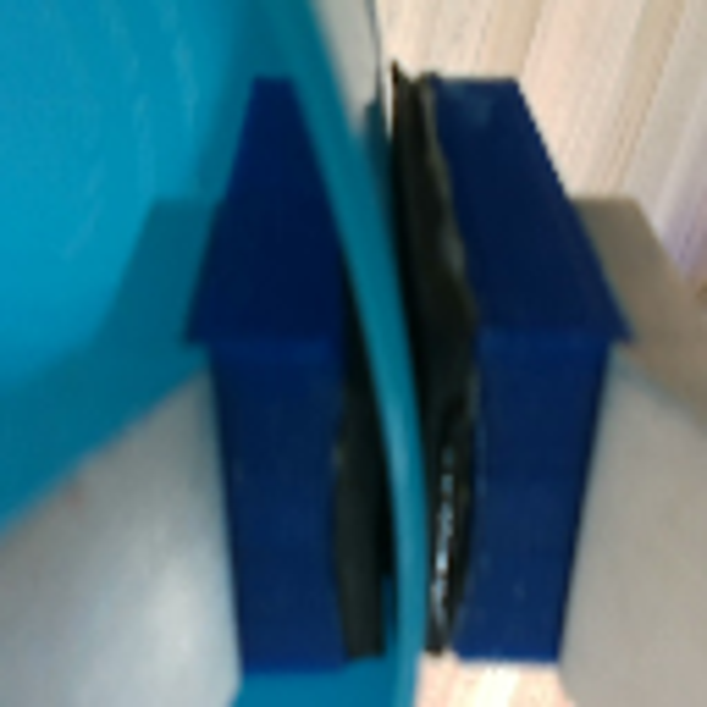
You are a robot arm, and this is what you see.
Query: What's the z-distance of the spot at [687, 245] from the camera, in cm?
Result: Roughly 52.3 centimetres from the viewpoint.
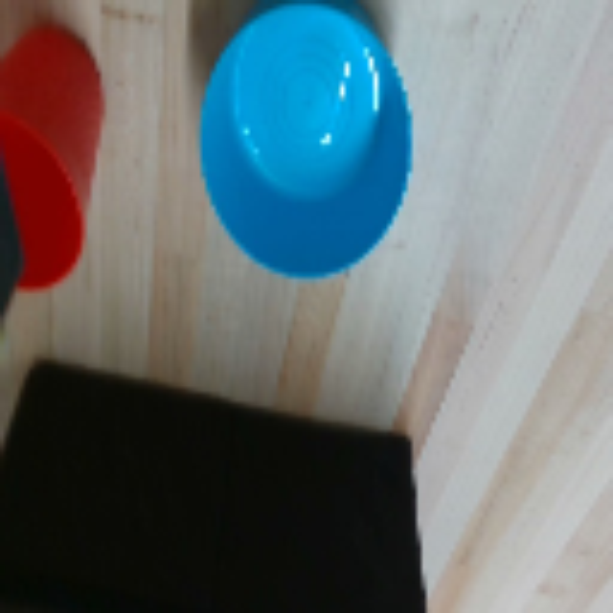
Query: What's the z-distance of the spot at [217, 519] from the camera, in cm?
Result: Roughly 40.8 centimetres from the viewpoint.
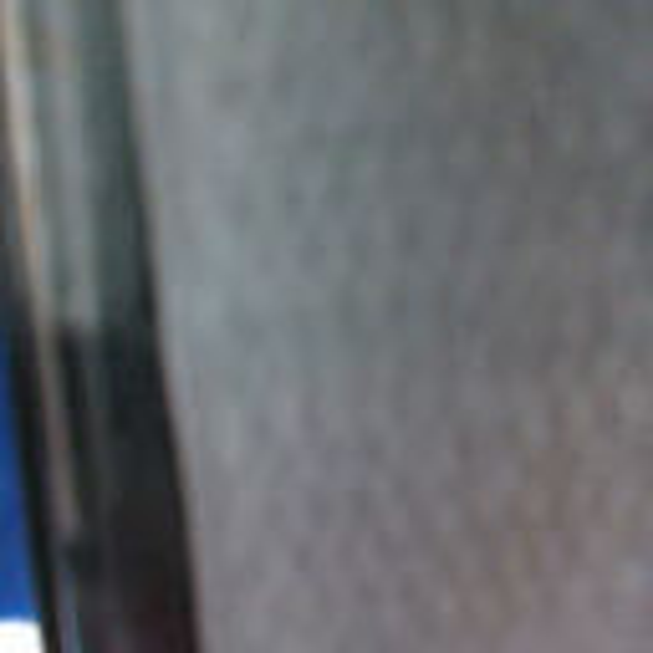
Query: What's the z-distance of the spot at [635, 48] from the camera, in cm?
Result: Roughly 14.5 centimetres from the viewpoint.
